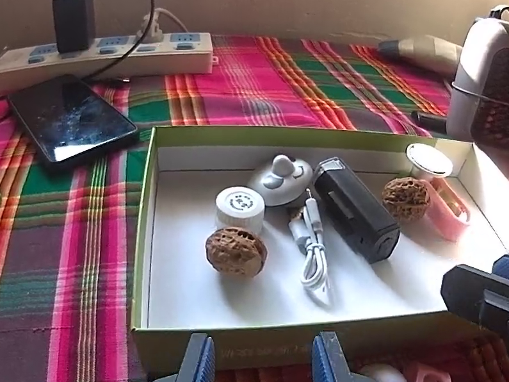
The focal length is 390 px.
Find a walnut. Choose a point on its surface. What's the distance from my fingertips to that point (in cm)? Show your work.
Where the fingertips would meet: at (261, 346), depth ≈ 13.1 cm
Walnut: at (235, 252), depth ≈ 18.4 cm
Ahead = object depth − fingertip depth = 18.4 − 13.1 = 5.3 cm
Right of the fingertips ≈ -1.2 cm
Down from the fingertips ≈ -3.1 cm
Distance = √(ahead² + right² + down²) = √(5.3² + (-1.2)² + (-3.1)²) = 6.3 cm
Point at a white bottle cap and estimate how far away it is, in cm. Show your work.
Position in the image: (239, 206)
Edge pixels: (215, 203), (263, 213)
Size in pixels = √((263 − 215)² + (213 − 203)²) = 49 px
Real size ≈ 2.7 cm
Depth = focal length × real size / size in pixels = 390 × 2.7 / 49 = 21.5 cm
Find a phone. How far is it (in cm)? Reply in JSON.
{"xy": [72, 127], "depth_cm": 27.3}
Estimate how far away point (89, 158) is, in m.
0.258
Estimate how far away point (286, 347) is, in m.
0.157
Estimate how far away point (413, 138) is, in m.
0.264
